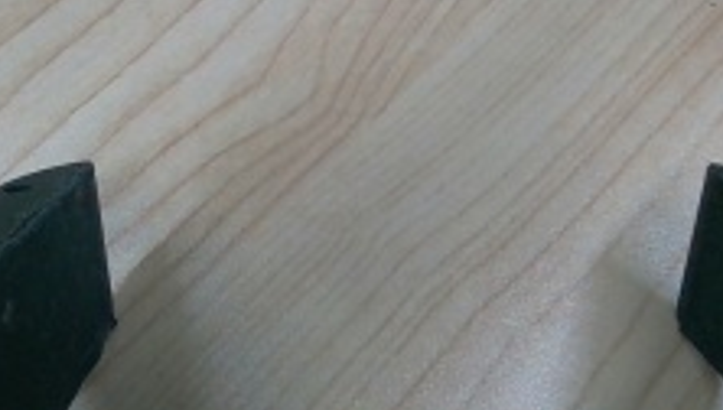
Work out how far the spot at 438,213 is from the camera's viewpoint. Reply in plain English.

About 108 mm from the camera.

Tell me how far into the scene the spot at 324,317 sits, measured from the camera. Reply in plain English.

Around 100 mm.

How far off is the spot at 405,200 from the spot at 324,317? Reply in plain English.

The distance is about 22 mm.

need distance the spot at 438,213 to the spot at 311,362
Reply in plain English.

That's roughly 30 mm.

